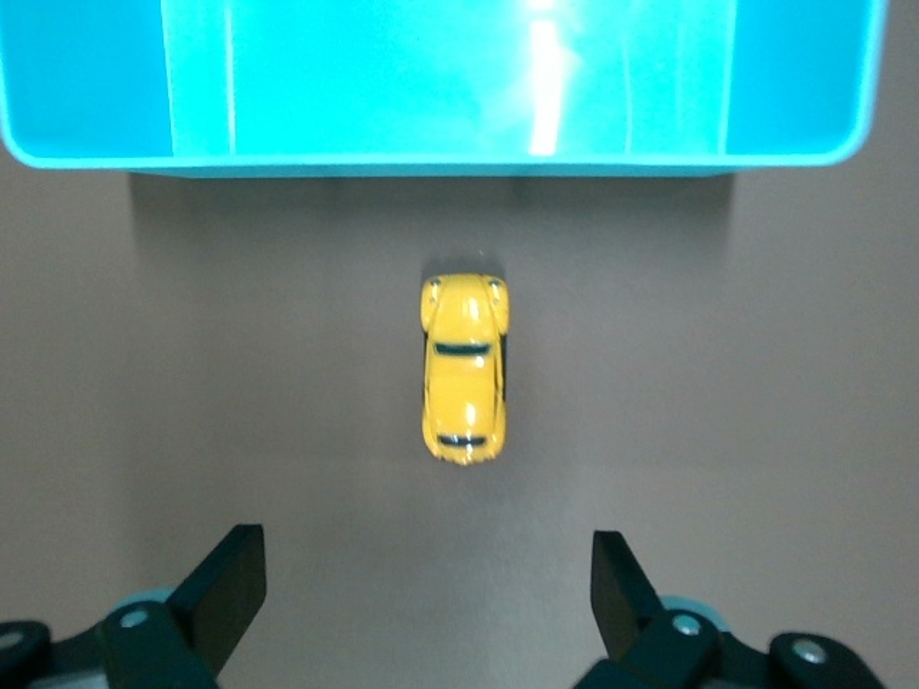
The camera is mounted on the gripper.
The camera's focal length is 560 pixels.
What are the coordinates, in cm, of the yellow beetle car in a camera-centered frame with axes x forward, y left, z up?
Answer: 28.9, 0.0, 2.2
